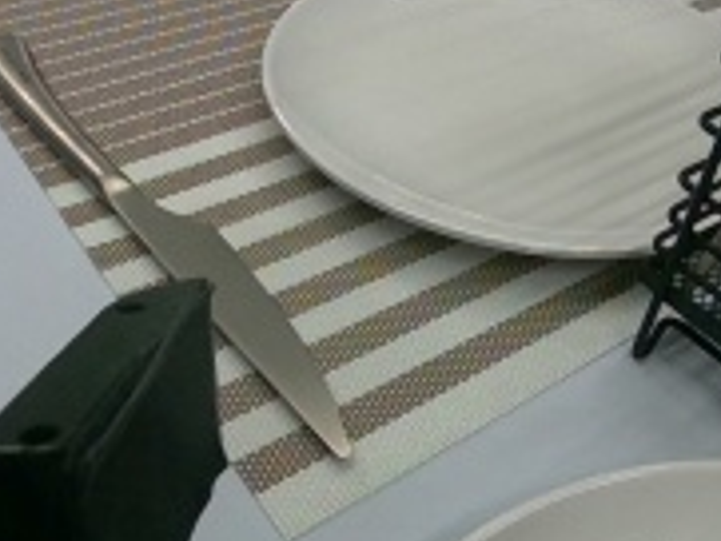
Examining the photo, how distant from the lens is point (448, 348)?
0.806 feet

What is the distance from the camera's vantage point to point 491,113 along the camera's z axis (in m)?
0.322

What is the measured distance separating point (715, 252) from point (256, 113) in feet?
0.588

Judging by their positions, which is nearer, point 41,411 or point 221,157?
point 41,411

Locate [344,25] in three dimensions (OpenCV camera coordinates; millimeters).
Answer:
(-6, -99, 352)

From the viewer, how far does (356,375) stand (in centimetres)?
23.8

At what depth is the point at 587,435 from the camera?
0.740ft

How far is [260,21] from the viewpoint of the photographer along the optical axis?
37.9 cm

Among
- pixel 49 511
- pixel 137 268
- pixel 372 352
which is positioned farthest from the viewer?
pixel 137 268

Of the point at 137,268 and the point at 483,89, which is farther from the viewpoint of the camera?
the point at 483,89

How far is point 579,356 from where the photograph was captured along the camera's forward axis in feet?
0.803

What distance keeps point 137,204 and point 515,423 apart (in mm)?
137

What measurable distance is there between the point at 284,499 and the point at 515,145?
15.9cm

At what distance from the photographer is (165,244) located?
0.266m

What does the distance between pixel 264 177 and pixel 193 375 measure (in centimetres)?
21.1

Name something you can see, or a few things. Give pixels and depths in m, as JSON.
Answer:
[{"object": "knife", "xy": [173, 248], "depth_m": 0.265}]

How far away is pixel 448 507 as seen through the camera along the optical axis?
209 millimetres

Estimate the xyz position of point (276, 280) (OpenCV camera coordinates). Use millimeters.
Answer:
(-24, 3, 263)
